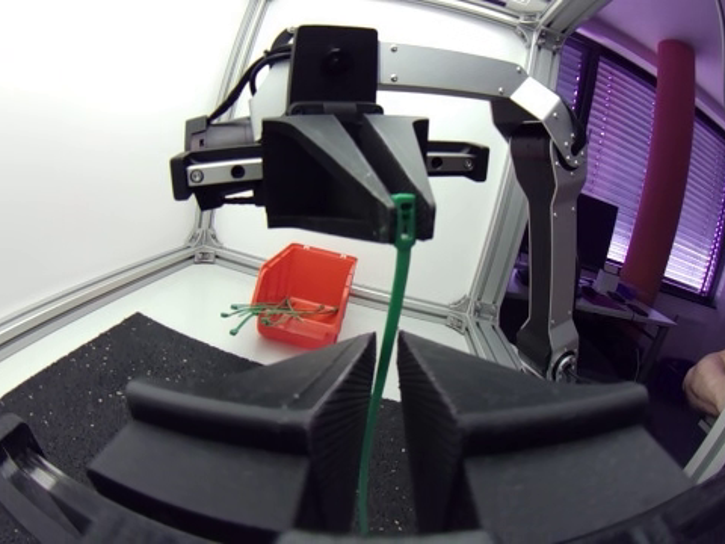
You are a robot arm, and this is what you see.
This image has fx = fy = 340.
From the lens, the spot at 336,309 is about 701 mm away.
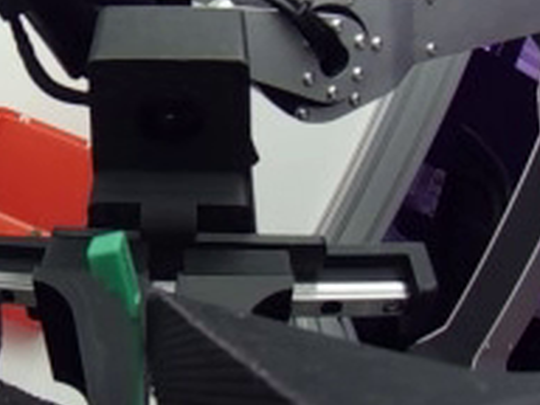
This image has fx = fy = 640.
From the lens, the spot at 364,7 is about 246 mm away.
